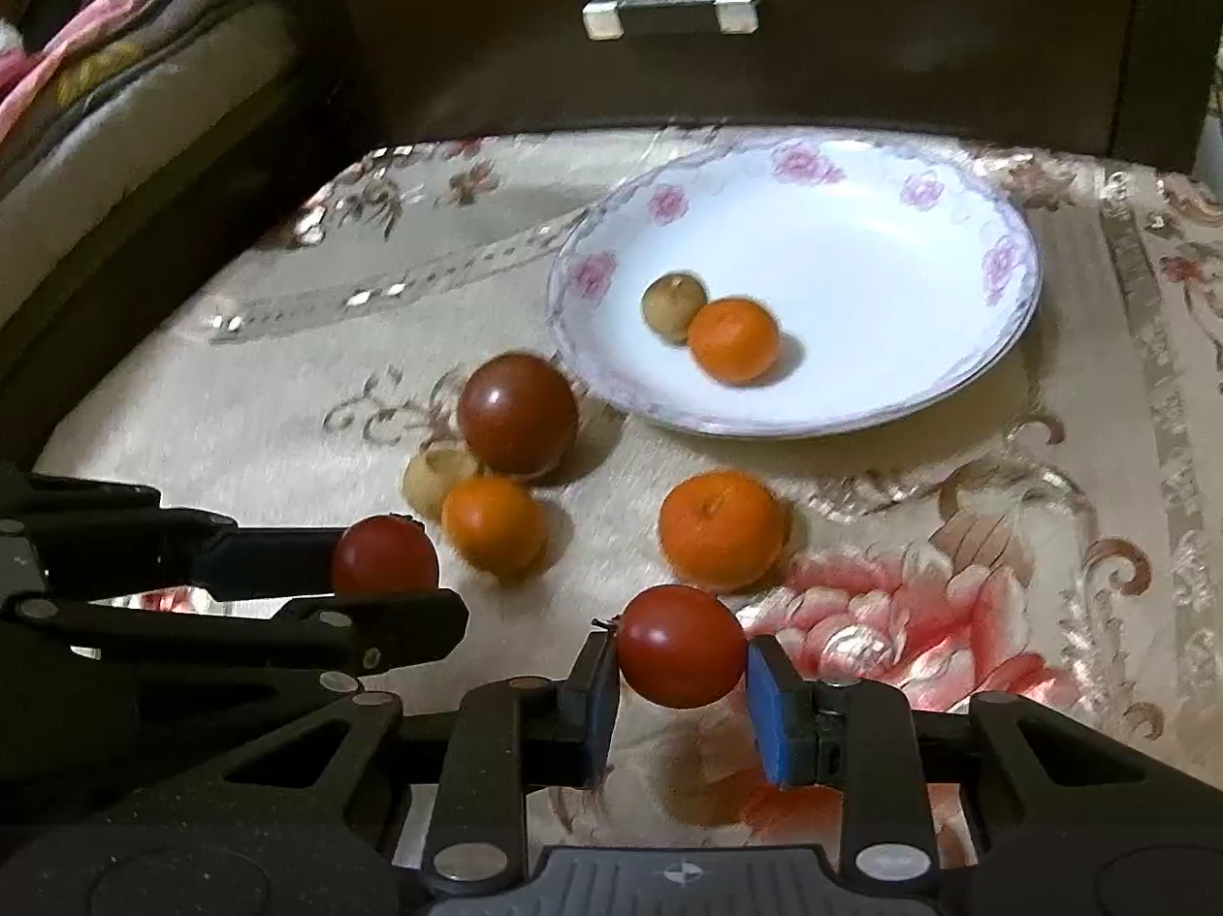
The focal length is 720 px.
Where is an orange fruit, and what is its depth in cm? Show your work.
Position in the image: (719, 521)
Edges: (658, 530), (785, 530)
Apparent size = 785 - 658 = 127 px
Physical size ≈ 3.5 cm
Distance = focal length · physical size / apparent size = 720 · 3.5 / 127 = 19.8 cm
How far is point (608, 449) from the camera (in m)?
0.247
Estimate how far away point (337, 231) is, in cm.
38.1
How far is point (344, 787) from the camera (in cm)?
6.4
